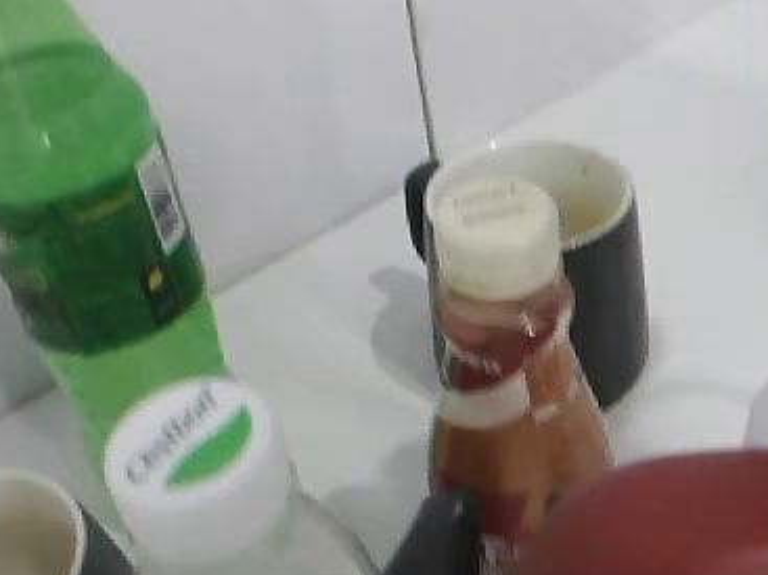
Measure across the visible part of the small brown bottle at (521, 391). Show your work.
Physical size ≈ 4.4 cm
Edges: (436, 410), (585, 377)
Apparent size = √((585 - 436)² + (410 - 377)²) = 153 px
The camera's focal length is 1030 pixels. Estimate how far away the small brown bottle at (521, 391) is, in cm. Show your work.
Distance from the camera = focal length × physical size / apparent size = 1030 × 4.4 / 153 = 29.6 cm
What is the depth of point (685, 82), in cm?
64.5
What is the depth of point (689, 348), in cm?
44.9
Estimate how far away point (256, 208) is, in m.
0.515
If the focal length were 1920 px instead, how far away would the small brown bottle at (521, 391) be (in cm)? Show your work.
Distance from the camera = focal length × physical size / apparent size = 1920 × 4.4 / 153 = 55.2 cm
